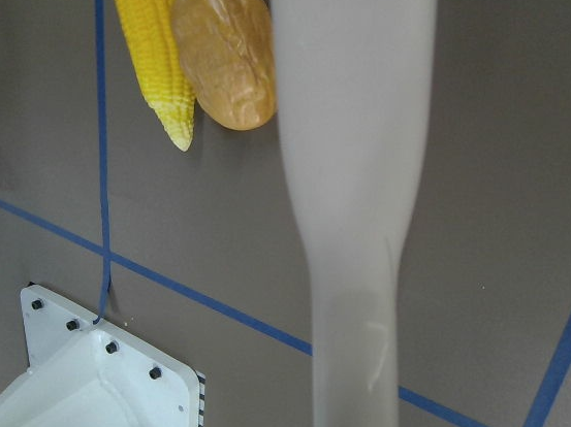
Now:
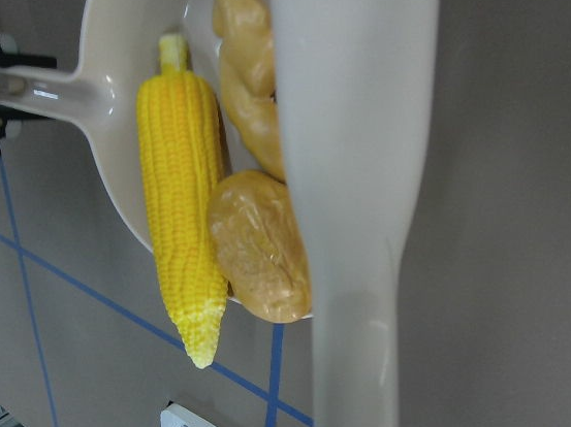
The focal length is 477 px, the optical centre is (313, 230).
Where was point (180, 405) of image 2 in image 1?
[39, 285]
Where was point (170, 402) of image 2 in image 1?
[31, 283]
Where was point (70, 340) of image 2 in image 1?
out of view
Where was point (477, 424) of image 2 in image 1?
[240, 223]
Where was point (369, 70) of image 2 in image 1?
out of view
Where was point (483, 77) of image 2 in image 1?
out of view
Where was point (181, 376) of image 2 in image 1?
[37, 254]
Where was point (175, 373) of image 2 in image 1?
[32, 252]
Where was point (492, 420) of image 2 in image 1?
[248, 216]
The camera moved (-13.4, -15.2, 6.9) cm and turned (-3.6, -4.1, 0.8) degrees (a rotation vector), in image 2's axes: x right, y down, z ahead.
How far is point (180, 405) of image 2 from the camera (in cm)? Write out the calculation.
In image 1: (39, 285)
Lens distortion: small
With the camera's turn undone = (39, 285) rotated by (3.6, 4.1, -0.8) degrees = (85, 257)
Parallax in y = 257 - 405 = -148 px
Pixels from centre = 257 - 230 = 27 px
Depth = (focal length * move down - pixels from centre * move ahead) / parallax = (477 * (-15.2) - 27 * 6.9) / (-148) = (-7250.4 - 186.3) / (-148) = -7436.7 / (-148) = 50.2 cm
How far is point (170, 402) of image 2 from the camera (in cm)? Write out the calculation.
In image 1: (31, 283)
Lens distortion: small
With the camera's turn undone = (31, 283) rotated by (3.6, 4.1, -0.8) degrees = (77, 255)
Parallax in y = 255 - 402 = -147 px
Pixels from centre = 255 - 230 = 25 px
Depth = (focal length * move down - pixels from centre * move ahead) / parallax = (477 * (-15.2) - 25 * 6.9) / (-147) = (-7250.4 - 172.5) / (-147) = -7422.9 / (-147) = 50.5 cm
